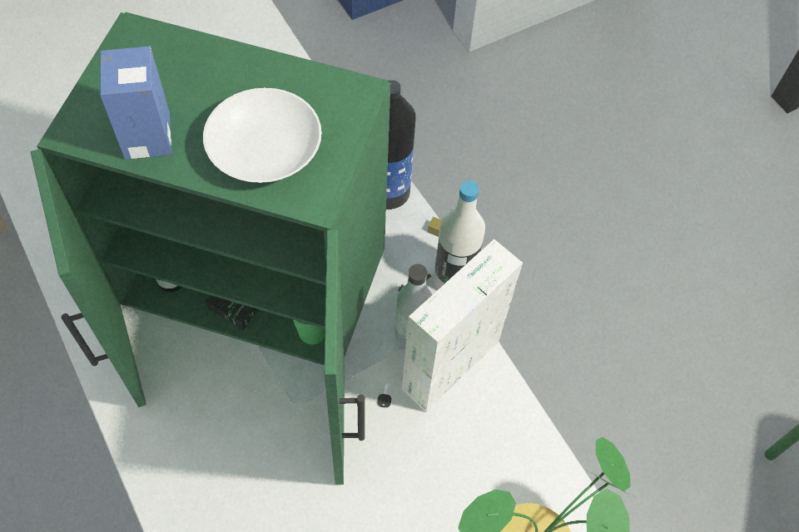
1. Estimate the camera's range to the bowl near column 262, row 135.
1.28 meters
2. Estimate how far the bottle near column 459, row 235 lies from the surface at column 528, row 80 in the physical scene.
1.42 meters
3. Tell me the distance from the viewpoint to the surface at column 550, row 227.
2.57 meters
4. I want to know how far the cube near column 434, row 226 is from the camera.
1.75 meters
5. Check: the bottle near column 459, row 235 nearer than 1 meter to camera? Return a boolean.
False
